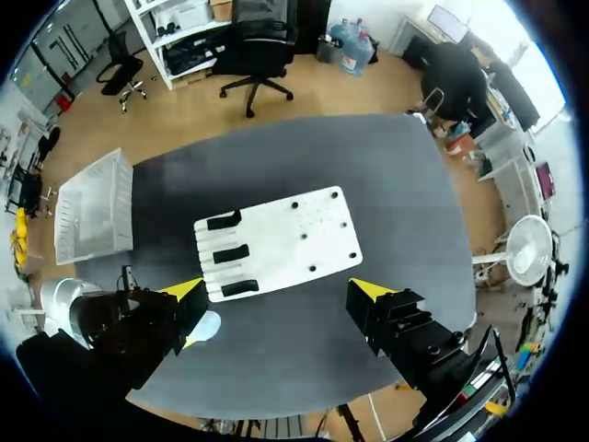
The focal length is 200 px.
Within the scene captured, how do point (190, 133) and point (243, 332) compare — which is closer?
point (243, 332)

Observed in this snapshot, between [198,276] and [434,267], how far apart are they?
51.9 cm

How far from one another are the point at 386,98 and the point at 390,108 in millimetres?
138

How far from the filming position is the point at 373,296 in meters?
0.080

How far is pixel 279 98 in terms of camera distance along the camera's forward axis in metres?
1.347

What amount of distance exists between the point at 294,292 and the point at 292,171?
0.234 meters

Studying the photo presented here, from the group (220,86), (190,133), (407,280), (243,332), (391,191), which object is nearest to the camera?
(243,332)

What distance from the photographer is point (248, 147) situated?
1.313 ft

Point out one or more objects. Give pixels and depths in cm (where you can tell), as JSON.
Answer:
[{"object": "board", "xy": [295, 234], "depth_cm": 35.3}, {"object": "case", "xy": [205, 326]}]

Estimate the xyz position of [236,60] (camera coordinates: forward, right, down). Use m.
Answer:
(0.954, -0.311, -1.010)

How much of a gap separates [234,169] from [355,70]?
1.832 m

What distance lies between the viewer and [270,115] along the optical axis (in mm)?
1301

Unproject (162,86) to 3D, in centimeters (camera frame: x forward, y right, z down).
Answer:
(142.2, -127.6, -135.4)

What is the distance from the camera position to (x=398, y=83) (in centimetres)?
147.8

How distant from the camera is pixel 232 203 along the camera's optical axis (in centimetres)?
37.1

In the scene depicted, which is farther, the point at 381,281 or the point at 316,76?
the point at 316,76

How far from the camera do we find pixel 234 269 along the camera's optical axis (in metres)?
0.336

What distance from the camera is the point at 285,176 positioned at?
0.385 meters
